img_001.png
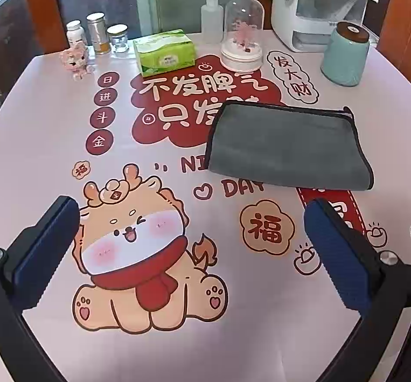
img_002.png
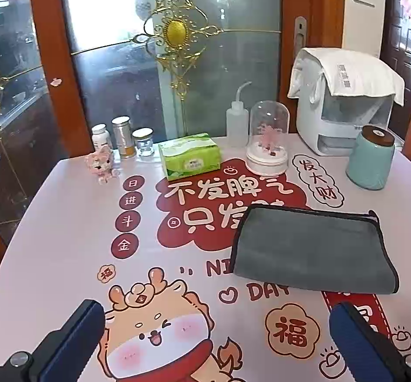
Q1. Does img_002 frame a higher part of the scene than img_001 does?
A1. yes

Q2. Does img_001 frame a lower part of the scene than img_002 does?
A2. yes

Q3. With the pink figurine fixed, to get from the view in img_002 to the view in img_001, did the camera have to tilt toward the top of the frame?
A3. no

